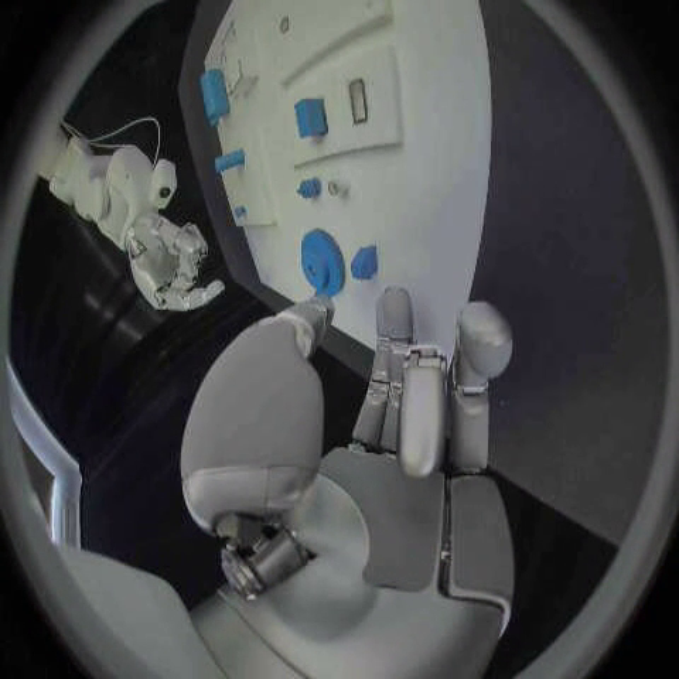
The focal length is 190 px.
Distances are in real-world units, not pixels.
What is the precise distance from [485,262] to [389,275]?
0.259 ft

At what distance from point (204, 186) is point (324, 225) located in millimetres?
523

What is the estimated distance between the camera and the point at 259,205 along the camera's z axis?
0.23 m

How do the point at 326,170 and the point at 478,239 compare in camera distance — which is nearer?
the point at 478,239

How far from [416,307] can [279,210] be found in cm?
19.3

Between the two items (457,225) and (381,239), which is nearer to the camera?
(457,225)

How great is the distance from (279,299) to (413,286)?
11.40 inches

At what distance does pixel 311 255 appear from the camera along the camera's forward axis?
193mm

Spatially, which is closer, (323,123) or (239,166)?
(323,123)

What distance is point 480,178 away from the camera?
75 millimetres

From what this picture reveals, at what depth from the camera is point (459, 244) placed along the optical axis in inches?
4.13

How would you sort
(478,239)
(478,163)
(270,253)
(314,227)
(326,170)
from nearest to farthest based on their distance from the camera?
(478,163)
(478,239)
(326,170)
(314,227)
(270,253)

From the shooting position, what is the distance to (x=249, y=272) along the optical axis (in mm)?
429

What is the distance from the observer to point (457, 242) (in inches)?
4.13

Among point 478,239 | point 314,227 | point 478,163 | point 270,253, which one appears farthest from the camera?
point 270,253

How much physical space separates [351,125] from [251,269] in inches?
15.26

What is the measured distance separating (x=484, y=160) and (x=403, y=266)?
0.09 meters

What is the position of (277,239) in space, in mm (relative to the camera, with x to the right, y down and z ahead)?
(-96, -116, 257)

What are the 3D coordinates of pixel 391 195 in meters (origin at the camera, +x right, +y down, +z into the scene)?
(0.034, -0.081, 0.120)

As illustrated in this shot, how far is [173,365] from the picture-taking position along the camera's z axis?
0.80 metres

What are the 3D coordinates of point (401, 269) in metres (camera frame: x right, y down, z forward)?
(0.047, -0.045, 0.147)

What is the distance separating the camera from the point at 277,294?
14.29 inches

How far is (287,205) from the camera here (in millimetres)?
201
